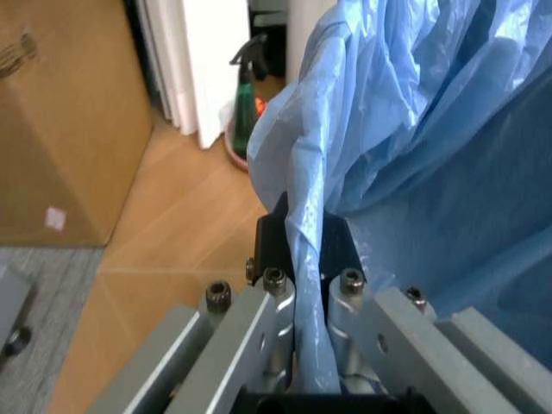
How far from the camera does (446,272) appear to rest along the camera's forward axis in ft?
0.738

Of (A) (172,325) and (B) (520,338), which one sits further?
(B) (520,338)

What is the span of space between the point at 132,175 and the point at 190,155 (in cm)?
14.7

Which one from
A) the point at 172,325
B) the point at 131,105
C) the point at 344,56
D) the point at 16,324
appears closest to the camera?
the point at 172,325

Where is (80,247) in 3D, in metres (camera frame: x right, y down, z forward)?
(-0.414, 0.063, 0.589)

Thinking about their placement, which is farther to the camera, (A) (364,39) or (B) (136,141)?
(B) (136,141)

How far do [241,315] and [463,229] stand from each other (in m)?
0.209

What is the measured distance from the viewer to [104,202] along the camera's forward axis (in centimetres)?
58.0

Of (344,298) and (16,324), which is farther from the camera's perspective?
(16,324)

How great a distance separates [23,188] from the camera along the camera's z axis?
0.487 m

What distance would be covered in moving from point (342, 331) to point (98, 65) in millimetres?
636

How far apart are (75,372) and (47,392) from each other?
4.1 cm

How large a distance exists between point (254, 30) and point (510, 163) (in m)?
0.944

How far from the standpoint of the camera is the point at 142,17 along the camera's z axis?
2.128ft

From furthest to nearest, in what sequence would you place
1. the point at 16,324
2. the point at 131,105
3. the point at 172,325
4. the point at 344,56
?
the point at 131,105, the point at 16,324, the point at 344,56, the point at 172,325

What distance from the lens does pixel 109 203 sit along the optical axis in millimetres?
594

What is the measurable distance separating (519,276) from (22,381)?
67.8 cm

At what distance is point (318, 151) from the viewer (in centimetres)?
10.2

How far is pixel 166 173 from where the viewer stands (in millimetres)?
713

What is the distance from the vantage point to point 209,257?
0.592 metres

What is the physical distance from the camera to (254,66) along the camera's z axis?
0.937 m

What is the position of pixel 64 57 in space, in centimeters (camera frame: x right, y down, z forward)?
(-35.3, -18.9, 46.4)

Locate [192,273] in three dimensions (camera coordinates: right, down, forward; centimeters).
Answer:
(-16.9, 10.2, 57.3)
